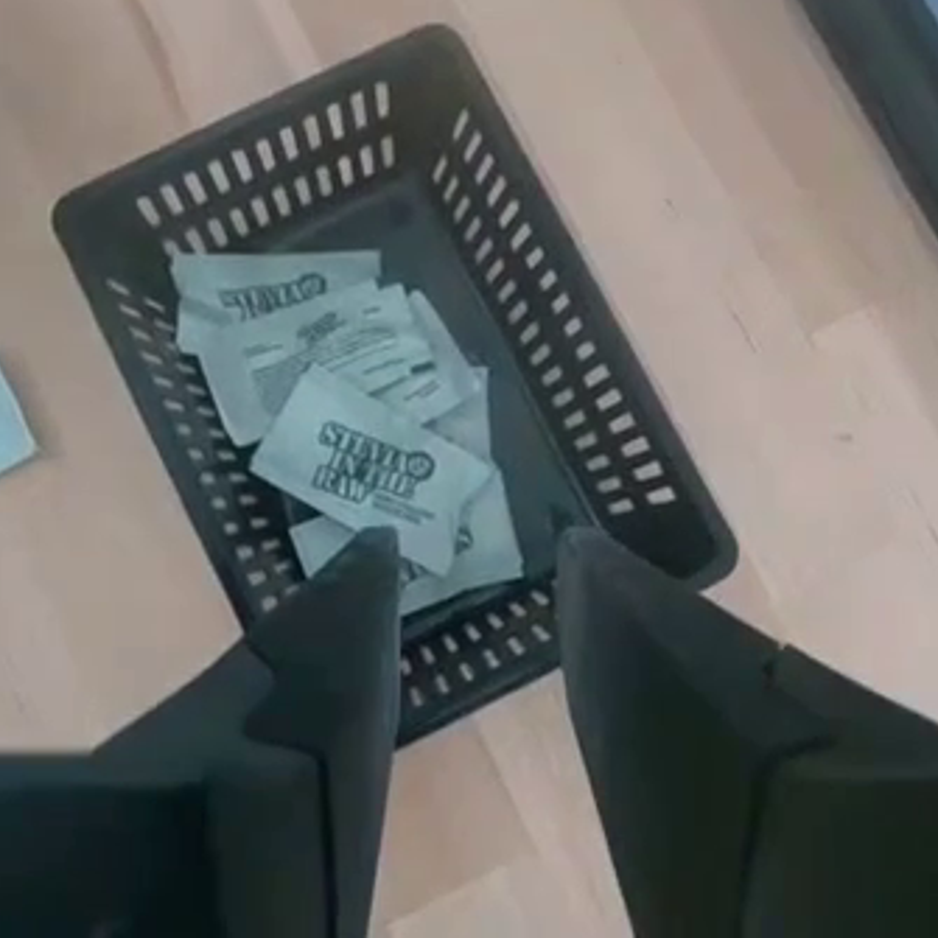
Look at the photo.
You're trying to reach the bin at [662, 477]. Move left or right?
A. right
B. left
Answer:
A
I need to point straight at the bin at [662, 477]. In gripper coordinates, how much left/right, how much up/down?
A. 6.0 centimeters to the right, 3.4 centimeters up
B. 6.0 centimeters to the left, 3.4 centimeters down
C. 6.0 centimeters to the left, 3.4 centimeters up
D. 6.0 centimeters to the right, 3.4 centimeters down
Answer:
D
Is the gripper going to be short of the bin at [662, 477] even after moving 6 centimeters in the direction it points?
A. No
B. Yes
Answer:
B
